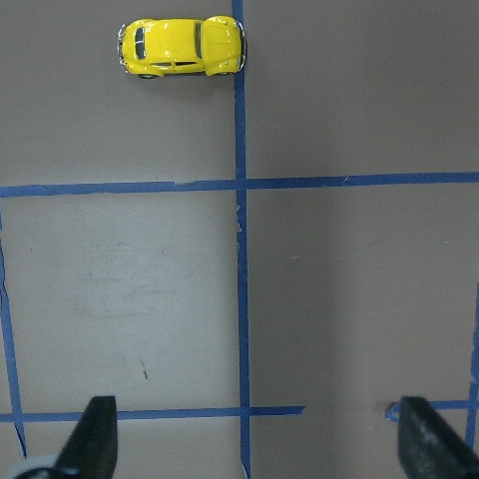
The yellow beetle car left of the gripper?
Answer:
Yep.
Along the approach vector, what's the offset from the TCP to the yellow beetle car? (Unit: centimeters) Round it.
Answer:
25 cm.
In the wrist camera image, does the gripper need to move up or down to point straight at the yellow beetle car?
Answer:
Up.
